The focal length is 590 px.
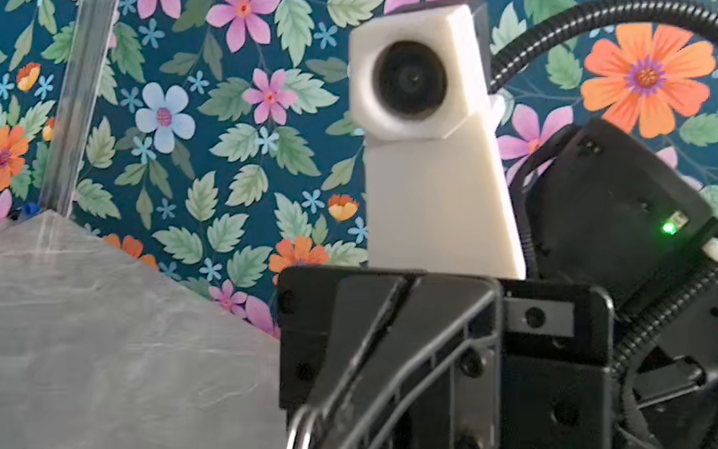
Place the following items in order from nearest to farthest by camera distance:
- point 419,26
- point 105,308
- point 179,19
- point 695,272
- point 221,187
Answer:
point 419,26
point 695,272
point 105,308
point 179,19
point 221,187

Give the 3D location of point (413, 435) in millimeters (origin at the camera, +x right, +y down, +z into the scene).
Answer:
(13, 54, 166)

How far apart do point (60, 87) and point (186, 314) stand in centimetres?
33.6

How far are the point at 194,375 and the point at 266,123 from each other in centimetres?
30.7

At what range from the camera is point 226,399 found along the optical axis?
0.632 m

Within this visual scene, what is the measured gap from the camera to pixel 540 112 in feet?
2.267

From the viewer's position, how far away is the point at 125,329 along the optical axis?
652mm

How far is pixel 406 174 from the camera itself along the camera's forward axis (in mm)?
192

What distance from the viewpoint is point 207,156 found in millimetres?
783

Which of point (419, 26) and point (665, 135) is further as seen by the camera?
point (665, 135)

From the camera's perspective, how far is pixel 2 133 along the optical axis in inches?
26.70

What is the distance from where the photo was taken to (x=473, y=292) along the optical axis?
0.165 meters

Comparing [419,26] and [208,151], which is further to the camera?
[208,151]

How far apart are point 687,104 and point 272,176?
0.473 metres

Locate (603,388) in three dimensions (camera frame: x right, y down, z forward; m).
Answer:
(0.065, 0.042, 0.174)

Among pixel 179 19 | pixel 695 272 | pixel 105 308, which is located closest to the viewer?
pixel 695 272

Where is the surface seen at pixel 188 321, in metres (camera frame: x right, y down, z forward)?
(-0.216, 0.111, 0.714)

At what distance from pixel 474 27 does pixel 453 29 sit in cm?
1.6

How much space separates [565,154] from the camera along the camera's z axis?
253mm

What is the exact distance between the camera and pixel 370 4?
2.258 feet

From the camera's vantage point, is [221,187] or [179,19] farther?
[221,187]

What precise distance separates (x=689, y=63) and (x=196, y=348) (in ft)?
1.970

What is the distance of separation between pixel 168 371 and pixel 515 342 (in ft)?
1.709
